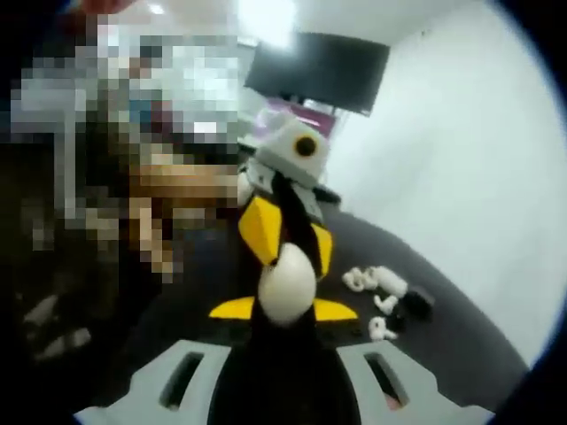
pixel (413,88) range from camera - 67 cm
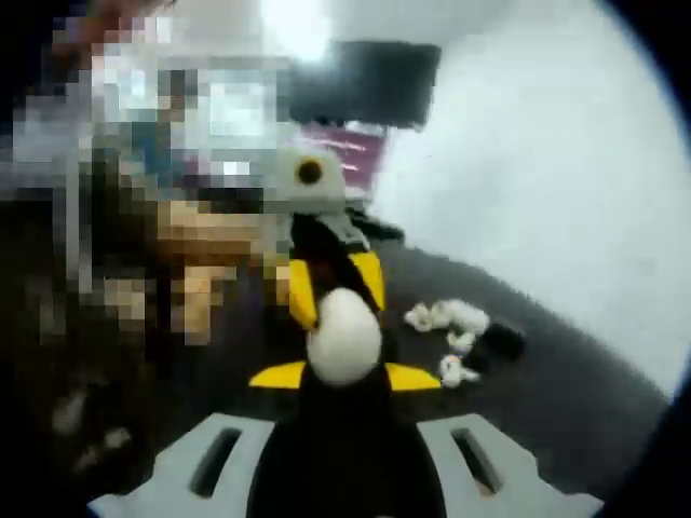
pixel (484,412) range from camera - 10 cm
